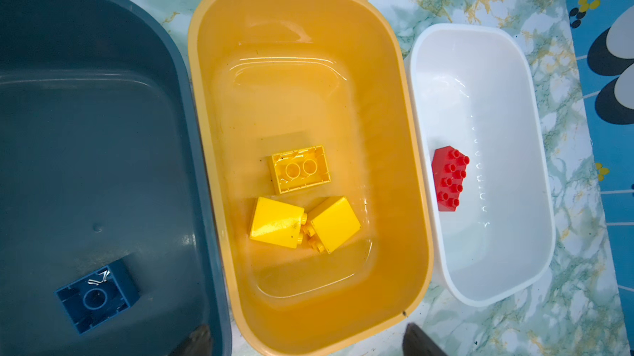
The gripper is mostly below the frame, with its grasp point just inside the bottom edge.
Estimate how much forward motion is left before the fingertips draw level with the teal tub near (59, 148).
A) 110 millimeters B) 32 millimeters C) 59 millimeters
A)
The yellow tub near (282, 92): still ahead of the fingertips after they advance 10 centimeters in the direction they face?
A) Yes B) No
A)
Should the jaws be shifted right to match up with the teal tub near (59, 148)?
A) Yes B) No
B)
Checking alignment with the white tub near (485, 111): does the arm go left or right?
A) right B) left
A)
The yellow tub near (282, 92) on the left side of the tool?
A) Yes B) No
A)
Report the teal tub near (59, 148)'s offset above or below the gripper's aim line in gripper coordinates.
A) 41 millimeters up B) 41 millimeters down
A)
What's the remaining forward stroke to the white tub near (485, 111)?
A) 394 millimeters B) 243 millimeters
B)
